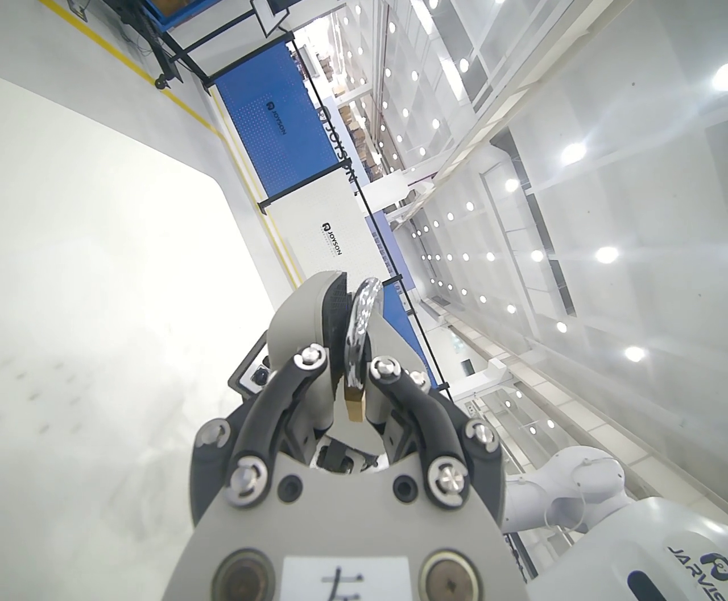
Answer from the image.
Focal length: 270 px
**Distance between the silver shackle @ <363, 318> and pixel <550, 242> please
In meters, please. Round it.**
5.7 m

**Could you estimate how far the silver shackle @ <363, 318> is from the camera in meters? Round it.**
0.1 m

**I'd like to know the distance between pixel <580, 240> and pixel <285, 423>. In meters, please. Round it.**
5.2 m

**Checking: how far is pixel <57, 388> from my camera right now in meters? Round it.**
0.2 m

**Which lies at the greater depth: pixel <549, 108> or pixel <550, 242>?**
pixel <550, 242>

